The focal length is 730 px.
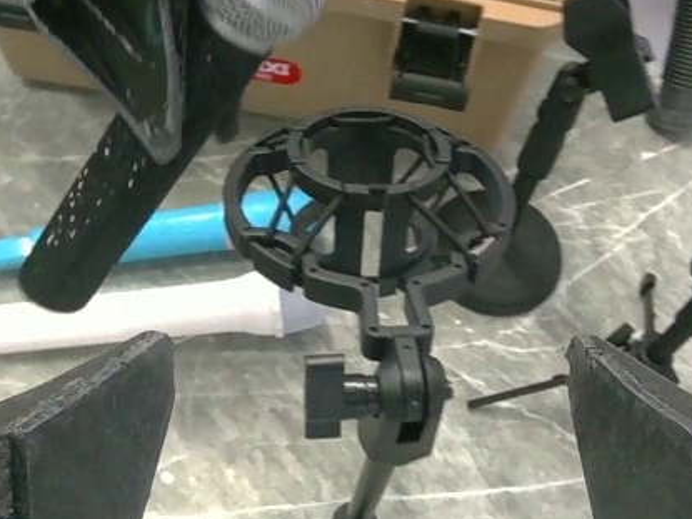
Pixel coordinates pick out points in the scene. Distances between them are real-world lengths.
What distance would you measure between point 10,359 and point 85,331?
2.23 inches

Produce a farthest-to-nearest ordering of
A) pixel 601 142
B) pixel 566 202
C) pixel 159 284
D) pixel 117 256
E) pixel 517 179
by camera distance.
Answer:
1. pixel 601 142
2. pixel 566 202
3. pixel 159 284
4. pixel 517 179
5. pixel 117 256

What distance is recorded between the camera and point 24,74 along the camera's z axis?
60.6cm

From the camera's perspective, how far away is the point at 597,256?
1.902ft

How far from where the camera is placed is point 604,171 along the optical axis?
63.0cm

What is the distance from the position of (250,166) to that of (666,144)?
53.1 centimetres

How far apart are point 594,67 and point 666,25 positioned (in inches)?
14.44

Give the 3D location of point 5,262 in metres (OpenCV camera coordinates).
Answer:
(-0.231, 0.002, 0.508)

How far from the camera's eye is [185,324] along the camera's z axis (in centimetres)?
49.0

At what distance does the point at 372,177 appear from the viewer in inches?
10.01

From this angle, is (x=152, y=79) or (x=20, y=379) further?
(x=20, y=379)

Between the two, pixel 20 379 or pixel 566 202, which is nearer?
pixel 20 379

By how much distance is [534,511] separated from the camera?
0.466 metres

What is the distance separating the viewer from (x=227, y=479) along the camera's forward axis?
46.1cm

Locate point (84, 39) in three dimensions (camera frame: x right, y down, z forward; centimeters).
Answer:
(-10.6, -8.9, 30.0)

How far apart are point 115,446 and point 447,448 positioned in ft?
1.277

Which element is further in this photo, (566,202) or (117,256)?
(566,202)

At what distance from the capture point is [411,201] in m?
0.219

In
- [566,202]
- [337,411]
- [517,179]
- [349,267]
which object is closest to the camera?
[337,411]

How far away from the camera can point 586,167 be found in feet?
2.070

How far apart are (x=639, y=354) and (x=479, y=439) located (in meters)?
0.121

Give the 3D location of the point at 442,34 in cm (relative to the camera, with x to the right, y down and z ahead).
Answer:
(6.5, -14.9, 47.7)

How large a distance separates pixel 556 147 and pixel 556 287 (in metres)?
0.149
